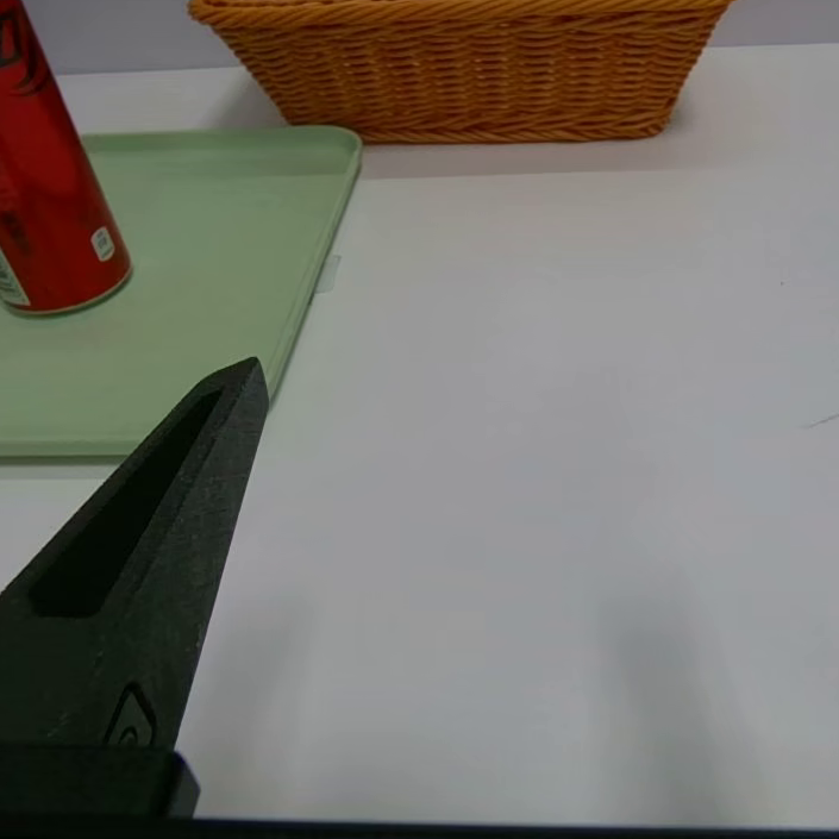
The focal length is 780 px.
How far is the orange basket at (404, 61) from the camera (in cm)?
41.6
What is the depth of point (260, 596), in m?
0.224
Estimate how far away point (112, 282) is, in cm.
34.1
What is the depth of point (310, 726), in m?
0.194
